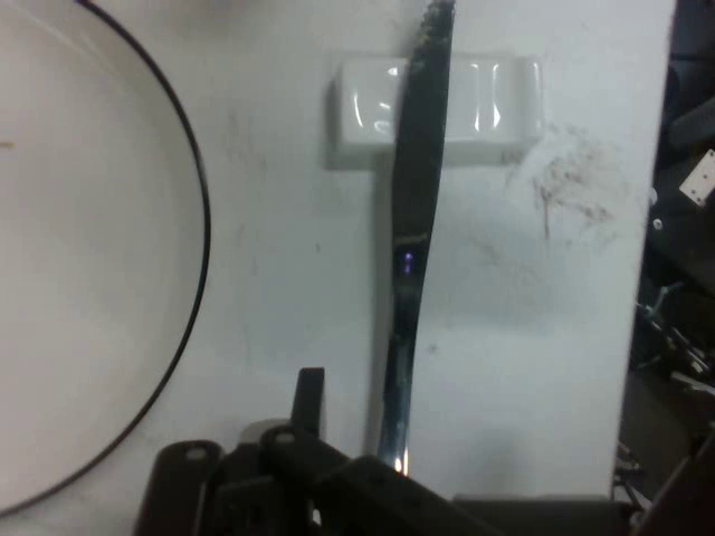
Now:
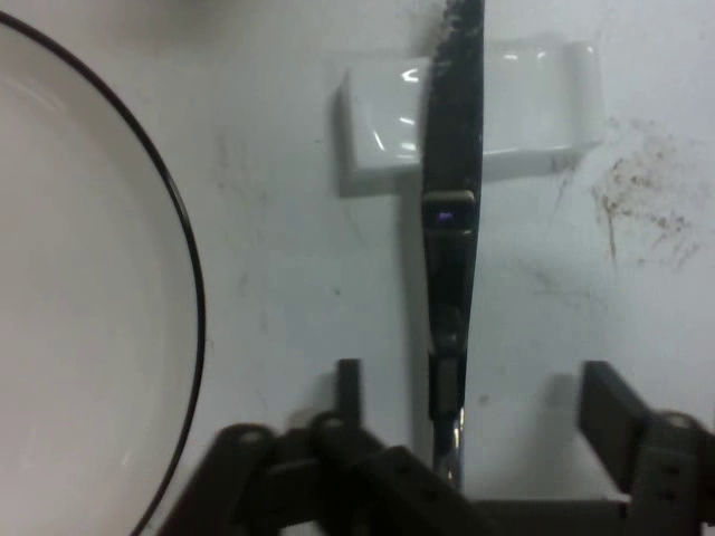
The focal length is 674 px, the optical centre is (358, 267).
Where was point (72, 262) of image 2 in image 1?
[95, 203]
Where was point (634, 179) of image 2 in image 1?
[567, 175]
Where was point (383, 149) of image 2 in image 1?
[365, 129]
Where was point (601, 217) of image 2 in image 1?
[539, 204]
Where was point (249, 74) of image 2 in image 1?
[258, 61]
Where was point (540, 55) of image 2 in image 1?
[495, 66]
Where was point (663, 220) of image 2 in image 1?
[589, 210]
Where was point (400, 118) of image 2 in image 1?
[380, 104]
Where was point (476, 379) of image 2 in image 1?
[428, 330]
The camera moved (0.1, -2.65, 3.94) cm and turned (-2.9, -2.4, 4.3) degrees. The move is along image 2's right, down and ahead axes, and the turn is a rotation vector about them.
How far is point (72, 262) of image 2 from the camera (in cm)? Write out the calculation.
Same point in image 1: (95, 203)
Lens distortion: small
Without the rotation = (95, 203) rotated by (2.9, 2.4, -4.3) degrees = (120, 188)
Disparity in y = 188 - 262 = -74 px
Pixels from centre = 188 - 267 = -79 px
Depth = (focal length · move down - pixels from centre · move ahead) / disparity = (674 · (-2.65) - (-79) · 3.94) / (-74) = (-1786.1 - (-311.26)) / (-74) = -1474.84 / (-74) = 19.9 cm
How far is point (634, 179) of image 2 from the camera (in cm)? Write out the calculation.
Same point in image 1: (567, 175)
Lens distortion: small
Without the rotation = (567, 175) rotated by (2.9, 2.4, -4.3) degrees = (591, 122)
Disparity in y = 122 - 179 = -57 px
Pixels from centre = 122 - 267 = -145 px
Depth = (focal length · move down - pixels from centre · move ahead) / disparity = (674 · (-2.65) - (-145) · 3.94) / (-57) = (-1786.1 - (-571.3)) / (-57) = -1214.8 / (-57) = 21.3 cm
